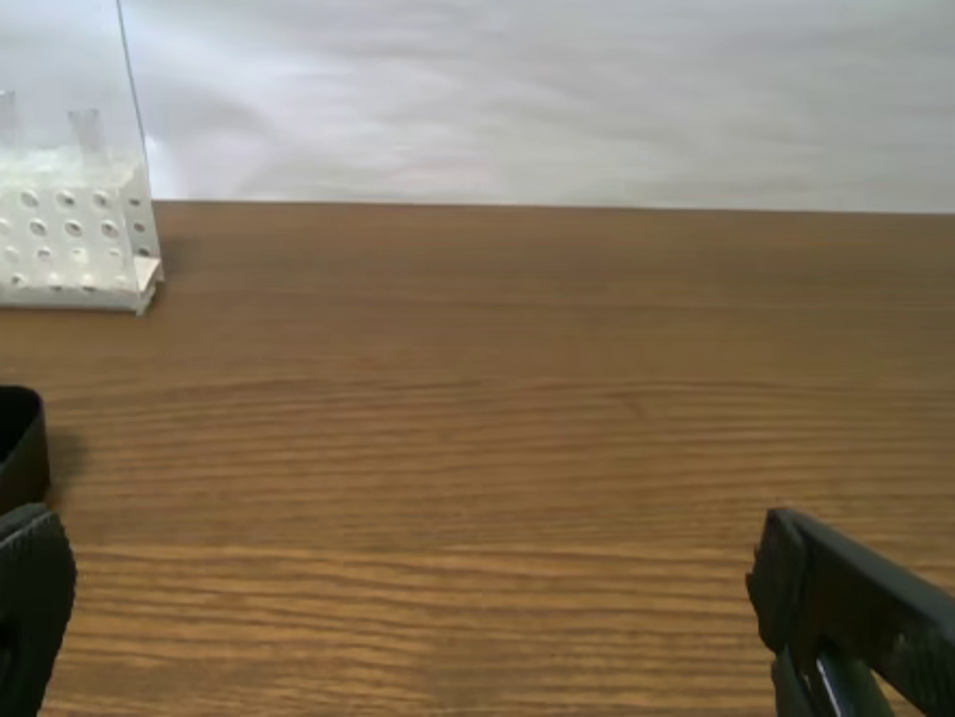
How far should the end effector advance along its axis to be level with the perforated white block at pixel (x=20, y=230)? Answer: About 31.6cm.
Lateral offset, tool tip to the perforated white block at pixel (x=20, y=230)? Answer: Left 26.5cm.
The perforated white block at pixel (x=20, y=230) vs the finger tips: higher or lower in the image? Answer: Higher.
